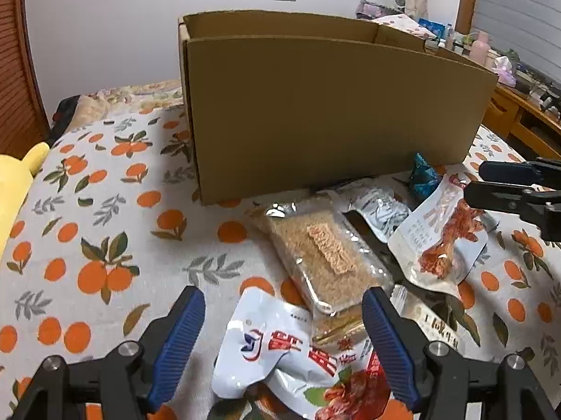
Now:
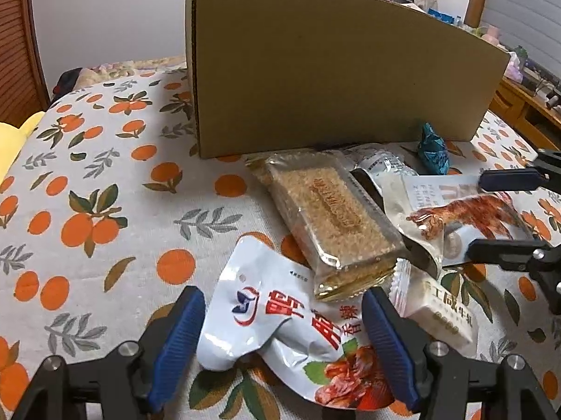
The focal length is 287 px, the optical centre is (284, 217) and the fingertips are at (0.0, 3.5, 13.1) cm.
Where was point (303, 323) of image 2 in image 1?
[301, 356]
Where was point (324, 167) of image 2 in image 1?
[319, 212]
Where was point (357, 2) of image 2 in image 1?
[345, 47]
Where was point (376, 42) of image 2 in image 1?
[365, 82]
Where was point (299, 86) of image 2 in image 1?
[293, 133]
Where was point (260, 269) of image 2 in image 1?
[263, 314]
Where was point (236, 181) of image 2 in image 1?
[237, 227]
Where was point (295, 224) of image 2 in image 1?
[293, 272]
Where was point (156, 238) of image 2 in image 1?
[167, 286]
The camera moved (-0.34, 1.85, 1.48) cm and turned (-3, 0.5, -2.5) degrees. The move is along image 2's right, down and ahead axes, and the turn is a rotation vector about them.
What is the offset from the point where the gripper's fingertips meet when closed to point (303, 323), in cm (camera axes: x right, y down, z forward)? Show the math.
Match in image 1: (301, 356)
Lens distortion: too large to triangulate
Depth: about 10.7 cm
Right of the camera: about 0.7 cm
Down from the camera: about 4.2 cm
Offset = (right, down, depth) - fingertips = (0.7, 4.2, 10.7) - (0.0, 3.5, 13.1) = (0.7, 0.7, -2.4) cm
Between the fingers? yes
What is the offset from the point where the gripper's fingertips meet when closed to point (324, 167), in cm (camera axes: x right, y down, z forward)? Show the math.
Match in image 1: (319, 212)
Lens distortion: small
Without the rotation = (319, 212) rotated by (3, -0.5, 2.5) degrees = (317, 198)
Parallax in y = 198 - 167 = 31 px
Pixels from centre = 198 - 217 = -19 px
Depth = (focal length * move down - pixels from centre * move ahead) / parallax = (287 * 1.85 - (-19) * 1.48) / 31 = (530.95 - (-28.12)) / 31 = 559.07 / 31 = 18.0 cm
Right of the camera = (x - centre x) * depth / focal length = (324 - 284) * 18.0 / 287 = 2.5 cm
Down from the camera = (y - centre y) * depth / focal length = (167 - 217) * 18.0 / 287 = -3.1 cm
Offset = (right, down, depth) - fingertips = (2.5, -3.1, 18.0) - (0.0, 3.5, 13.1) = (2.5, -6.6, 4.9) cm
Between the fingers? no
